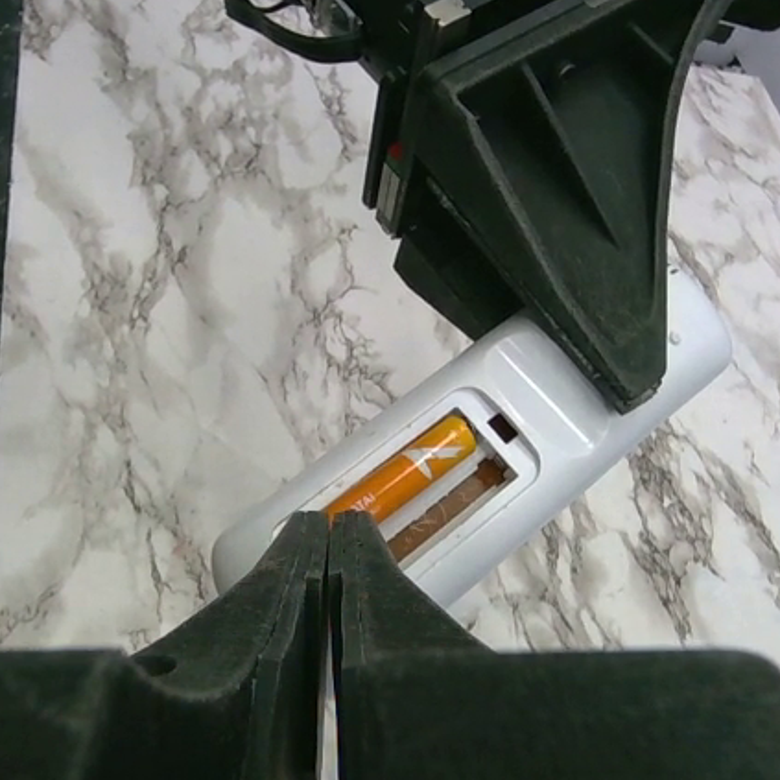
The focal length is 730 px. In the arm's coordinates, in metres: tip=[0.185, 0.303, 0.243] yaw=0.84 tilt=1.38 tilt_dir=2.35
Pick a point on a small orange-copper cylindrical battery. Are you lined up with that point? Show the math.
Small orange-copper cylindrical battery: pixel (384, 493)
Spot straight below the gripper: (210, 698)
Offset right in the image ≈ 0.013 m
Offset up in the image ≈ 0.010 m
Image right, in the arm's axes = (cos(yaw), sin(yaw)) = (cos(0.84), sin(0.84)) = (0.667, 0.745)
Image up, in the arm's axes = (-sin(yaw), cos(yaw)) = (-0.745, 0.667)
Move = offset right × image right + offset up × image up = 0.013 × (0.667, 0.745) + 0.010 × (-0.745, 0.667) = (0.001, 0.016) m
New position = tip + move = (0.185, 0.303) + (0.001, 0.016) = (0.186, 0.319) m
Distance to move = √(0.001² + 0.016²) = 0.016 m
Lined up (within 0.02 m)? 0.016 < 0.02, so yes
